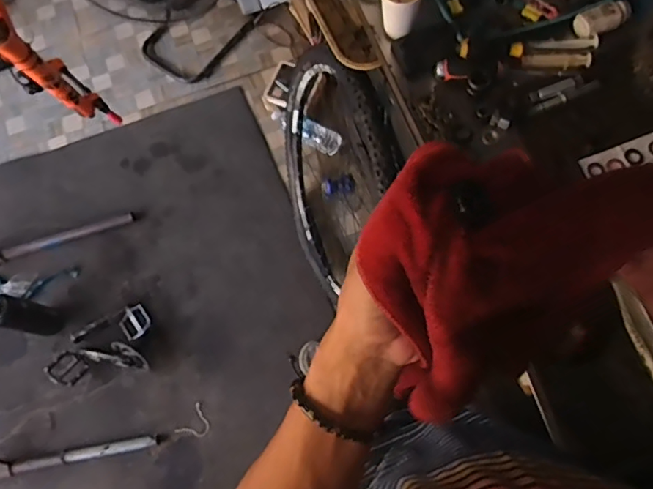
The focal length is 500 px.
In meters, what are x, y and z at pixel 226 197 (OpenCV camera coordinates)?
(-0.334, -0.159, 1.700)

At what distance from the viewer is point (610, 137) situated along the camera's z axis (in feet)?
2.444

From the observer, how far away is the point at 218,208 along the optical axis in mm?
1698

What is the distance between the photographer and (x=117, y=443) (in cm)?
155.4

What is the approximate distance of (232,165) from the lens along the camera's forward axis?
178.8cm

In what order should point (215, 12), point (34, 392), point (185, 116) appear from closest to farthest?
1. point (34, 392)
2. point (185, 116)
3. point (215, 12)

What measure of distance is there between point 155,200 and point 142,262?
0.271 m

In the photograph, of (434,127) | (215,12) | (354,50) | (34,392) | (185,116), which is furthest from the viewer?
(215,12)

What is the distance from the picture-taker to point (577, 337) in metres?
0.643

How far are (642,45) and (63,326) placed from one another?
68.61 inches

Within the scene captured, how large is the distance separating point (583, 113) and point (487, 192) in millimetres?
600

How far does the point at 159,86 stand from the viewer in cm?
194.5

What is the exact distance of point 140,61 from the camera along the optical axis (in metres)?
1.984

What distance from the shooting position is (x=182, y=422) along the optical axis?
1.552 metres

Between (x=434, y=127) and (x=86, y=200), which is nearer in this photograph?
(x=434, y=127)

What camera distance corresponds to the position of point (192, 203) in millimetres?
1690

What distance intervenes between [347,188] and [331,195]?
0.048 meters

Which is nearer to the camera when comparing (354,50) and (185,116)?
(354,50)

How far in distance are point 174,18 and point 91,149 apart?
60.5cm

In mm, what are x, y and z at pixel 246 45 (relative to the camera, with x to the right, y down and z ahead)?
(-310, -784, 1983)

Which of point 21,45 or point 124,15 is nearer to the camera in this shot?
point 21,45

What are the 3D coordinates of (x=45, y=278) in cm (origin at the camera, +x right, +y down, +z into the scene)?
(-92.5, 11.3, 171.5)

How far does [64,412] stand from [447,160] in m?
1.681
